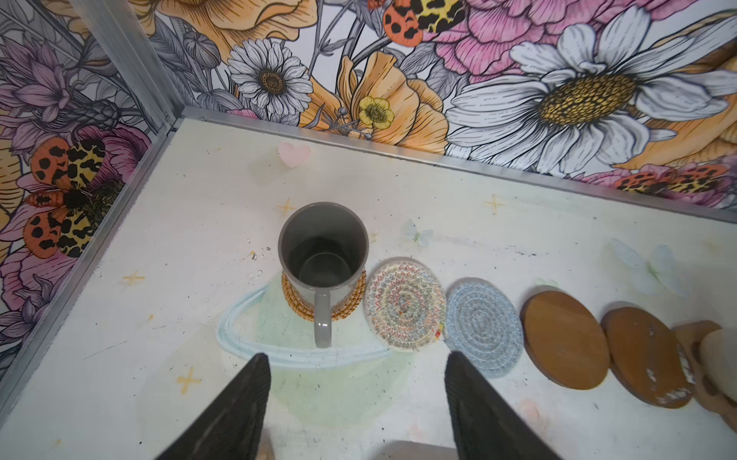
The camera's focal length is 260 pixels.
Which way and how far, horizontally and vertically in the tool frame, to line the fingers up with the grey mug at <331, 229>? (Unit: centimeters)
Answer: Left 2.7 cm / down 4.3 cm.
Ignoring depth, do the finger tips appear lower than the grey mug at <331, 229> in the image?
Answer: Yes.
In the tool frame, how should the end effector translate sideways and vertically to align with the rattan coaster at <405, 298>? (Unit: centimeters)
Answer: Right 6.2 cm / down 14.3 cm.
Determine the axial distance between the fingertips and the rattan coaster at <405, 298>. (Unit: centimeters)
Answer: About 19.4 cm.
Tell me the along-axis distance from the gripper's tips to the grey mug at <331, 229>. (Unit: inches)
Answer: About 7.3 in.
